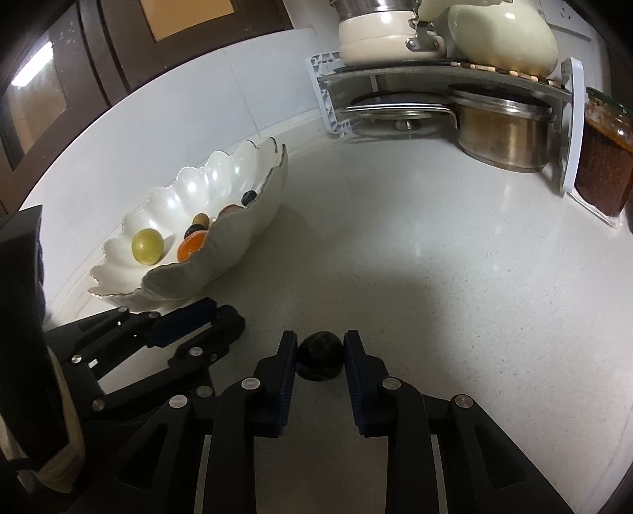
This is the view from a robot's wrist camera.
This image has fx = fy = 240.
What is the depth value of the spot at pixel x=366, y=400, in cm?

7.2 centimetres

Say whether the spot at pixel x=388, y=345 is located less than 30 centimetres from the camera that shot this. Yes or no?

yes

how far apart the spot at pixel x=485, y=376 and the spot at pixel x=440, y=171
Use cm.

24.0 centimetres

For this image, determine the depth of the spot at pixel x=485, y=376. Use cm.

10.6 centimetres

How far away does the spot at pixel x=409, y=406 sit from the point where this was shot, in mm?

65 millimetres

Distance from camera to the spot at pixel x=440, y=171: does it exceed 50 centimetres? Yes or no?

no

